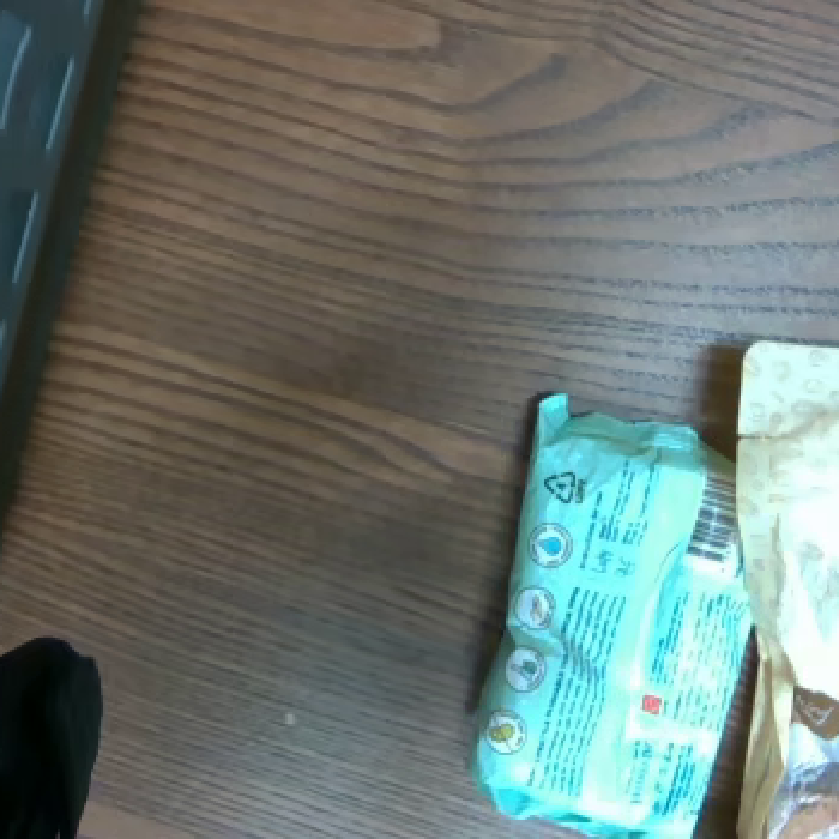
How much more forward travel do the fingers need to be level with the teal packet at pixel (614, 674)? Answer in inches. 4
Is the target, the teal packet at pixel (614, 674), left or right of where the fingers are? right
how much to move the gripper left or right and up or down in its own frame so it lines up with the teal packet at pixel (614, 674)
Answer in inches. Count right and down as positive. 2, 4
